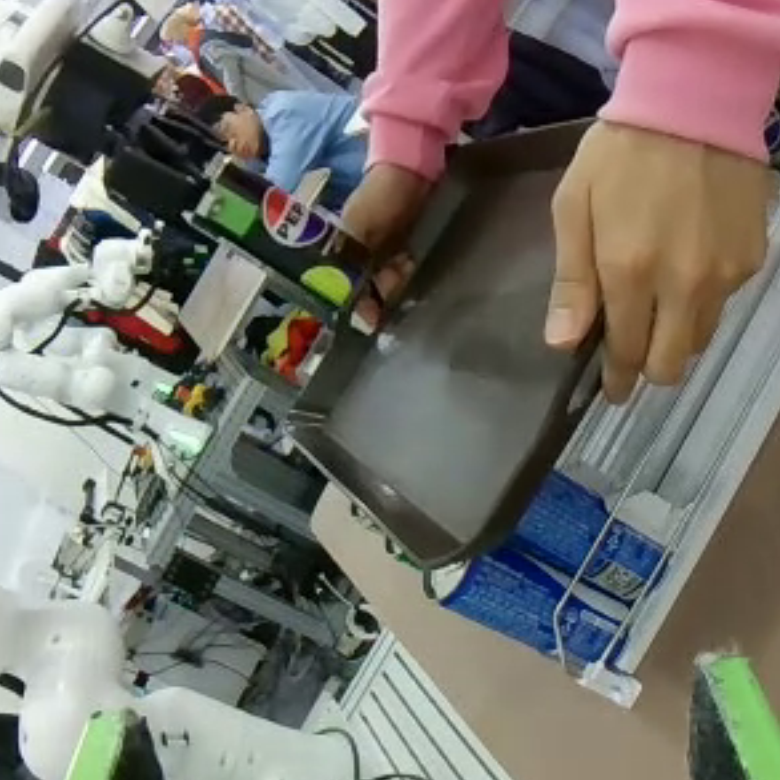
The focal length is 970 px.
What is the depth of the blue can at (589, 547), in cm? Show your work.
Physical span ≈ 4.2 cm
Edges: (574, 574), (609, 514)
Span in the image = √((609 - 574)² + (574 - 514)²) = 69 px
Distance = focal length · physical span / span in the image = 970 · 4.2 / 69 = 59.0 cm
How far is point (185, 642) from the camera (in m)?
3.458
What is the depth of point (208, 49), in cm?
497.7
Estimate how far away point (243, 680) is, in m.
3.566
